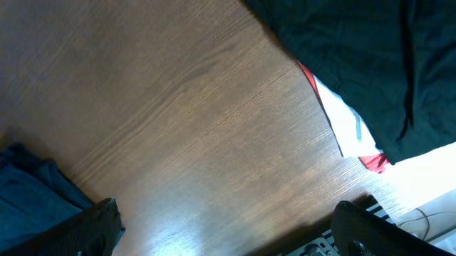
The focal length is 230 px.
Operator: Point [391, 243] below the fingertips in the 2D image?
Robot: yes
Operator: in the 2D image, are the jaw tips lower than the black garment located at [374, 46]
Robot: yes
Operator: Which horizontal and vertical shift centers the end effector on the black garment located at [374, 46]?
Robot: 7.3in to the right / 1.7in up
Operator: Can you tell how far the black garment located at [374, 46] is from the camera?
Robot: 11.4in
